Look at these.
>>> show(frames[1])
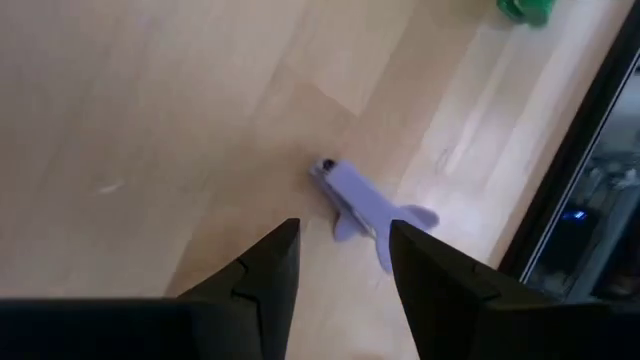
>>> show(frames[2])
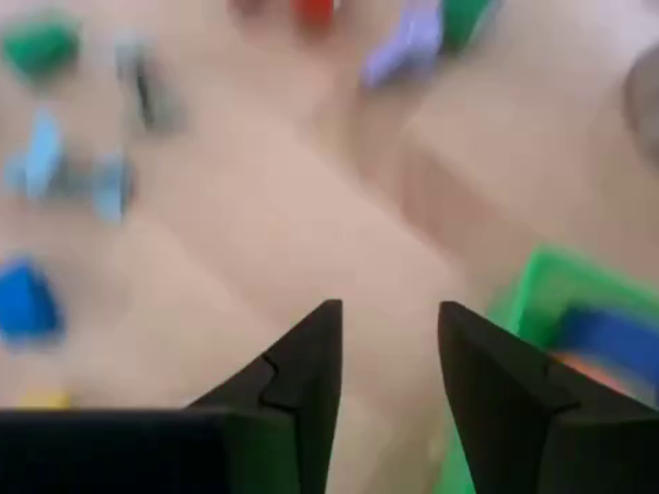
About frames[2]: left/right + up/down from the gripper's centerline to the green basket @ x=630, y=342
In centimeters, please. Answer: right: 11, then down: 5
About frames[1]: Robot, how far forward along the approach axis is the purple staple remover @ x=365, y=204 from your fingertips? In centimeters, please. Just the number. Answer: 2
